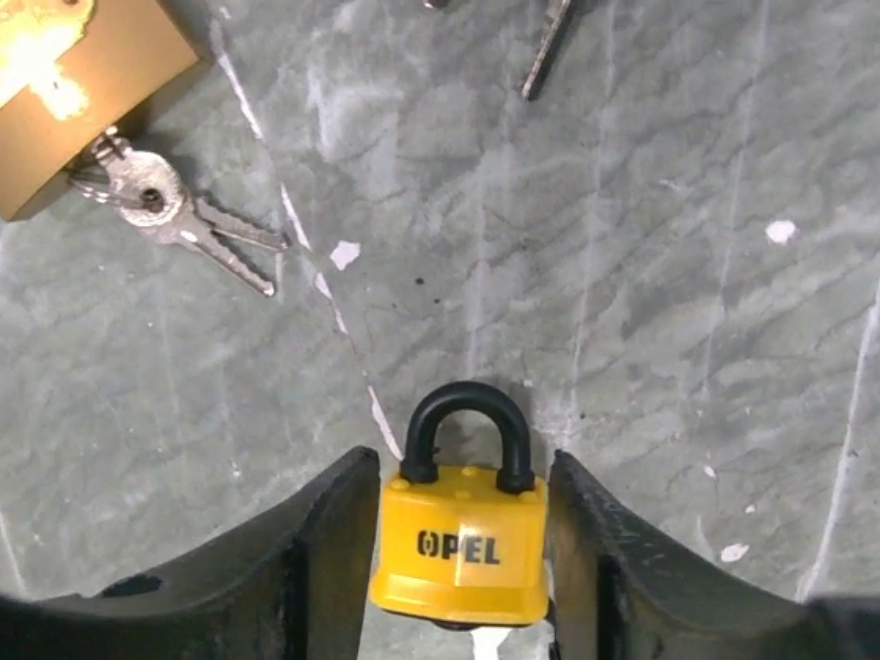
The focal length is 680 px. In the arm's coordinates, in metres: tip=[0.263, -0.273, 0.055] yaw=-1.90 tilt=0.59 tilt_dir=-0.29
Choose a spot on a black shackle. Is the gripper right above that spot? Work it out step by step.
Black shackle: pixel (462, 396)
Going straight down, the gripper lands at: (473, 407)
Gap right in the image ≈ -0.003 m
Gap up in the image ≈ 0.003 m
Image right, in the arm's axes = (cos(yaw), sin(yaw)) = (cos(-1.90), sin(-1.90)) = (-0.323, -0.946)
Image up, in the arm's axes = (-sin(yaw), cos(yaw)) = (0.946, -0.323)
Move = gap right * image right + gap up * image up = -0.003 * (-0.323, -0.946) + 0.003 * (0.946, -0.323) = (0.004, 0.002) m
Target = tip + move = (0.263, -0.273) + (0.004, 0.002) = (0.267, -0.271) m
Length of the move = sqrt(0.004^2 + 0.002^2) = 0.004 m
Lined up (within 0.02 m)? 0.004 < 0.02, so yes
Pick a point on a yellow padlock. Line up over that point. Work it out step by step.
Yellow padlock: pixel (462, 574)
Going straight down, the gripper lands at: (473, 407)
Gap right in the image ≈ -0.002 m
Gap up in the image ≈ -0.040 m
Image right, in the arm's axes = (cos(yaw), sin(yaw)) = (cos(-1.90), sin(-1.90)) = (-0.323, -0.946)
Image up, in the arm's axes = (-sin(yaw), cos(yaw)) = (0.946, -0.323)
Move = gap right * image right + gap up * image up = -0.002 * (-0.323, -0.946) + (-0.040) * (0.946, -0.323) = (-0.037, 0.015) m
Target = tip + move = (0.263, -0.273) + (-0.037, 0.015) = (0.226, -0.258) m
Length of the move = sqrt((-0.037)^2 + 0.015^2) = 0.040 m
Lined up to begin with (within 0.02 m)? 0.040 >= 0.02, so no
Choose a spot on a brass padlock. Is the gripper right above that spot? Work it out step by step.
Brass padlock: pixel (14, 74)
Going straight down, the gripper lands at: (473, 407)
Gap right in the image ≈ -0.105 m
Gap up in the image ≈ 0.081 m
Image right, in the arm's axes = (cos(yaw), sin(yaw)) = (cos(-1.90), sin(-1.90)) = (-0.323, -0.946)
Image up, in the arm's axes = (-sin(yaw), cos(yaw)) = (0.946, -0.323)
Move = gap right * image right + gap up * image up = -0.105 * (-0.323, -0.946) + 0.081 * (0.946, -0.323) = (0.111, 0.073) m
Target = tip + move = (0.263, -0.273) + (0.111, 0.073) = (0.374, -0.200) m
Length of the move = sqrt(0.111^2 + 0.073^2) = 0.133 m
Lined up (within 0.02 m)? 0.133 >= 0.02, so no
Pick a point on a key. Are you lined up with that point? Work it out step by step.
Key: pixel (536, 71)
Going straight down, the gripper lands at: (473, 407)
Gap right in the image ≈ 0.015 m
Gap up in the image ≈ 0.084 m
Image right, in the arm's axes = (cos(yaw), sin(yaw)) = (cos(-1.90), sin(-1.90)) = (-0.323, -0.946)
Image up, in the arm's axes = (-sin(yaw), cos(yaw)) = (0.946, -0.323)
Move = gap right * image right + gap up * image up = 0.015 * (-0.323, -0.946) + 0.084 * (0.946, -0.323) = (0.075, -0.041) m
Target = tip + move = (0.263, -0.273) + (0.075, -0.041) = (0.338, -0.314) m
Length of the move = sqrt(0.075^2 + (-0.041)^2) = 0.085 m
Lined up (within 0.02 m)? 0.085 >= 0.02, so no
